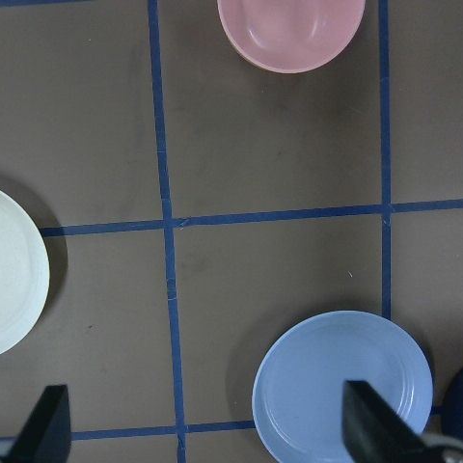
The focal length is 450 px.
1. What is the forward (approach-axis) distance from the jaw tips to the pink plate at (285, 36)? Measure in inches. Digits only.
12.6
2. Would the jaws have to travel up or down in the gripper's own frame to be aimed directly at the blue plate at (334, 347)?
down
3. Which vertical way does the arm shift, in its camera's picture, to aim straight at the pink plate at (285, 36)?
up
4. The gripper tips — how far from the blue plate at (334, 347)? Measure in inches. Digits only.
15.4
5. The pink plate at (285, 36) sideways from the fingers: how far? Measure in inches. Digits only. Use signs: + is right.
4.1
